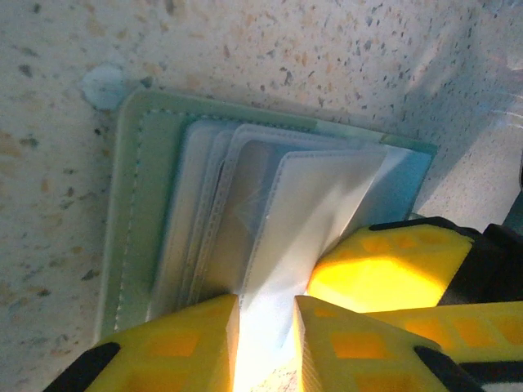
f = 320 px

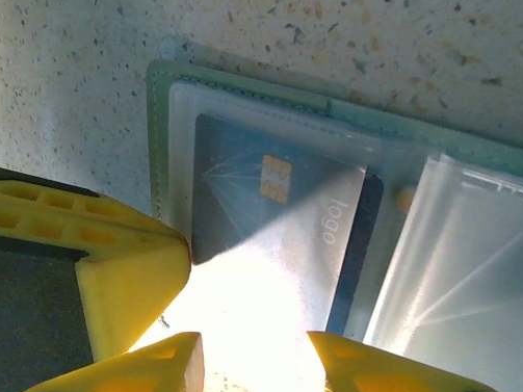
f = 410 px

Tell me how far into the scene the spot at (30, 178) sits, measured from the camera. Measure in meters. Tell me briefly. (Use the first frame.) Estimated at 0.056 meters.
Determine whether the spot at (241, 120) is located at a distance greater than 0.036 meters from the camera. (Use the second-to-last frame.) yep
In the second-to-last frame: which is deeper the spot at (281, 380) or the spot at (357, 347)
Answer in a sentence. The spot at (281, 380) lies farther out.
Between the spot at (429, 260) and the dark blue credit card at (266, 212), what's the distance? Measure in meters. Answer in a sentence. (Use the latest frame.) That's roughly 0.040 meters.
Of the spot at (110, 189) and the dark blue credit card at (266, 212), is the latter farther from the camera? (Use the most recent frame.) nope
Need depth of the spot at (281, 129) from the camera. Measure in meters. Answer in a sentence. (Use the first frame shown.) The spot at (281, 129) sits about 0.086 meters away.
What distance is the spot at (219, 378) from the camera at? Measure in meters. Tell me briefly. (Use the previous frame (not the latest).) Approximately 0.062 meters.
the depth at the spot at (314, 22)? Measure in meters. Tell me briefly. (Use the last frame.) 0.092 meters or so.
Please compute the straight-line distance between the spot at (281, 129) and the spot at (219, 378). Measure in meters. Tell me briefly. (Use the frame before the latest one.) Around 0.061 meters, point to point.
